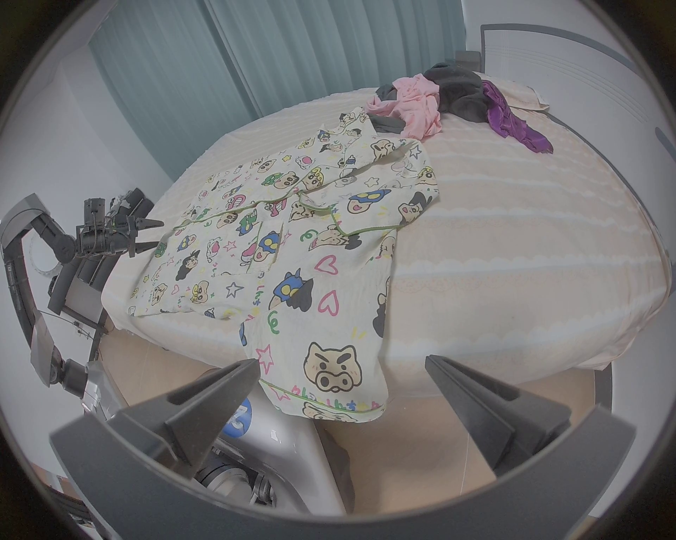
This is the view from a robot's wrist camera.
(1) what depth is the spot at [436, 173] at
Solution: ~0.24 metres
(2) depth check: the spot at [468, 194] vs the spot at [332, 285], which is farther
Solution: the spot at [468, 194]
(3) Give the depth of the spot at [363, 183] relative to the camera.
Solution: ~0.27 metres
(4) Estimate how far from the lens the spot at [370, 117] is.
Solution: ~0.36 metres
(5) What's the camera's distance to the spot at [308, 379]?
Solution: ~0.14 metres
(6) What's the distance from my viewpoint to the spot at [368, 165]?
Solution: ~0.29 metres
(7) Estimate how far the spot at [332, 285] lies from the spot at [468, 194] in the physical scene.
Solution: ~0.22 metres
